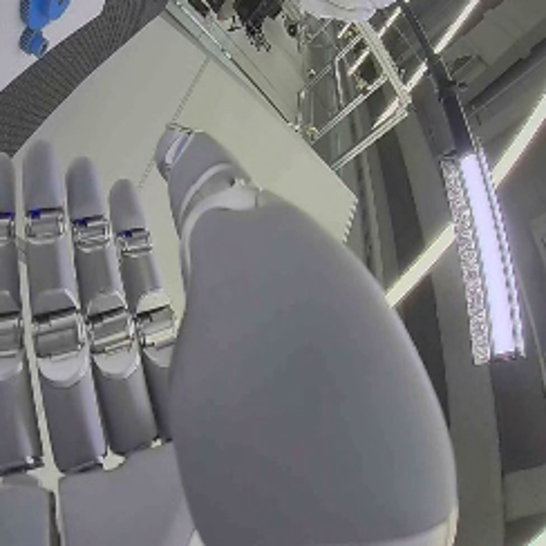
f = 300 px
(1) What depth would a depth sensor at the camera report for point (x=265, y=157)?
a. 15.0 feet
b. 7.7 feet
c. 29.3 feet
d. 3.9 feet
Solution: d
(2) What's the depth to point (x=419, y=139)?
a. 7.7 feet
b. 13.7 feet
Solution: a
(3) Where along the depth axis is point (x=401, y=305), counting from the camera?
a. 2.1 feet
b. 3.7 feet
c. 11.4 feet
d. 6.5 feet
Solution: d
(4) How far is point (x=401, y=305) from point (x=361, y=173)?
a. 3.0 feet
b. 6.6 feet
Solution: a
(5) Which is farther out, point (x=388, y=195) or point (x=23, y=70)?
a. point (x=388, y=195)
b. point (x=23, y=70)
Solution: a
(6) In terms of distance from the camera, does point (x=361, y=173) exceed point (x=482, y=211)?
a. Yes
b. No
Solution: a
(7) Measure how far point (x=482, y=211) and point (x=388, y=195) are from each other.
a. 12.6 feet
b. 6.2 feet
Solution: b
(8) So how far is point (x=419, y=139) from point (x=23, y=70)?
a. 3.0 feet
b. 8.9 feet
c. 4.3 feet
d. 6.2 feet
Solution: b
